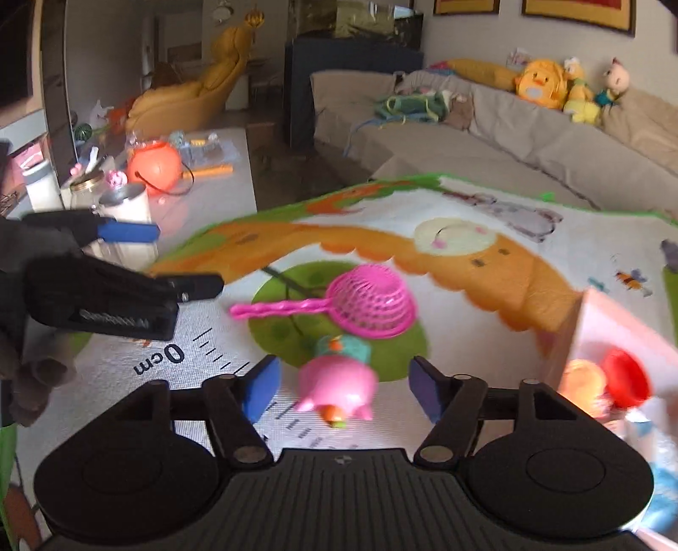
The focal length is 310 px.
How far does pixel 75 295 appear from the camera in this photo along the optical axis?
10.9 centimetres

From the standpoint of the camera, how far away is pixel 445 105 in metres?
1.341

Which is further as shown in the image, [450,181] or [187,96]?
[187,96]

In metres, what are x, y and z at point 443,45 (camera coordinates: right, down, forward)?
(0.696, -1.680, 1.660)

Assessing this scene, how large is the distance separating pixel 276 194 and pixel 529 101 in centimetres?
123.2

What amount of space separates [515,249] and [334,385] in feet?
1.099

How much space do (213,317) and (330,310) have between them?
0.341ft

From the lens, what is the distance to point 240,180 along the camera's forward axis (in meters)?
0.786

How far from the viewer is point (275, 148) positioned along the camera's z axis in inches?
70.62

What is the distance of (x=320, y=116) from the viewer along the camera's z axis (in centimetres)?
175.6

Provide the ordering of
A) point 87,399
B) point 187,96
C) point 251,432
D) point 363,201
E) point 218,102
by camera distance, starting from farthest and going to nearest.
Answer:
1. point 218,102
2. point 187,96
3. point 363,201
4. point 87,399
5. point 251,432

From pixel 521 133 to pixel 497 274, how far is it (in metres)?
1.160

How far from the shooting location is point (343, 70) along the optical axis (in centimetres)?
177.1

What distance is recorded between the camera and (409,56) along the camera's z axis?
184.1cm

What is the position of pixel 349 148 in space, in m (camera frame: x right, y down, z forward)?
(0.027, -0.635, 1.366)

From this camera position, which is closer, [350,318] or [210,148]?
[350,318]

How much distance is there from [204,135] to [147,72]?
12.949ft

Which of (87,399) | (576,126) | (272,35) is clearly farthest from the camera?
(272,35)

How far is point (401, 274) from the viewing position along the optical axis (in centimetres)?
32.3

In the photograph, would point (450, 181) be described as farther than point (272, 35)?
No

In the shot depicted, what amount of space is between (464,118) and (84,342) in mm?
1655

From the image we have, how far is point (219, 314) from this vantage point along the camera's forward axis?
0.264 meters

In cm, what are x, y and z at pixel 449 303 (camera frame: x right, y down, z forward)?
(10.2, 1.7, 29.5)
